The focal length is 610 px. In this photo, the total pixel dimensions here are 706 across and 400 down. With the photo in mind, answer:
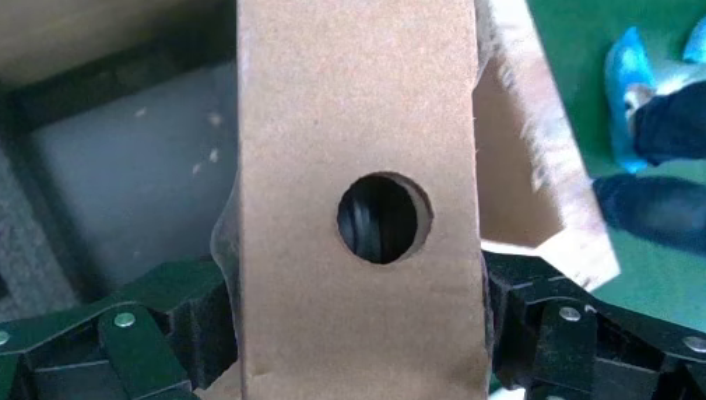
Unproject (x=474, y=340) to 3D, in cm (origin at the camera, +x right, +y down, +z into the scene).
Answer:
(2.5, 2.9, 12.6)

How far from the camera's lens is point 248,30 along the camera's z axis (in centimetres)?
12.3

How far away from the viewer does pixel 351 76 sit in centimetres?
12.5

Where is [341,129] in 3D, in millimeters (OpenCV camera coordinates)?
(-2, -14, 124)

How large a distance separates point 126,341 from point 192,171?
0.475 meters

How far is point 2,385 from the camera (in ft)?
0.293

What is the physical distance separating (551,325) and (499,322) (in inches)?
0.76

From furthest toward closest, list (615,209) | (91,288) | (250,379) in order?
(615,209) → (91,288) → (250,379)

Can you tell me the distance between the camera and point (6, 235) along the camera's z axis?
44.4 centimetres

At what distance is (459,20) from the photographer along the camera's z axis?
130 millimetres

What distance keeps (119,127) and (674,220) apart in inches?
37.14

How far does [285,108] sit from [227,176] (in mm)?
460

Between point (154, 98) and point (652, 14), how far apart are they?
126.6cm

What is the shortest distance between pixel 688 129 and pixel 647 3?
1.444 ft

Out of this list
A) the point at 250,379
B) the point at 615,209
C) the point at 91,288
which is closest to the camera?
the point at 250,379

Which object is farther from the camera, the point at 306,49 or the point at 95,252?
the point at 95,252

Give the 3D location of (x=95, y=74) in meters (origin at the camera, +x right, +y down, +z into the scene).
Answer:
(-0.234, -0.114, 0.545)

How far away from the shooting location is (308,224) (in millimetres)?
122

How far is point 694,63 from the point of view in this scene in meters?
1.451

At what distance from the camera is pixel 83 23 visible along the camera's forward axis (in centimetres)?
43.6

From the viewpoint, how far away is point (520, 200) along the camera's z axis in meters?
0.414

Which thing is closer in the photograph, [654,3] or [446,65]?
[446,65]

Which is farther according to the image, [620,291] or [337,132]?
[620,291]
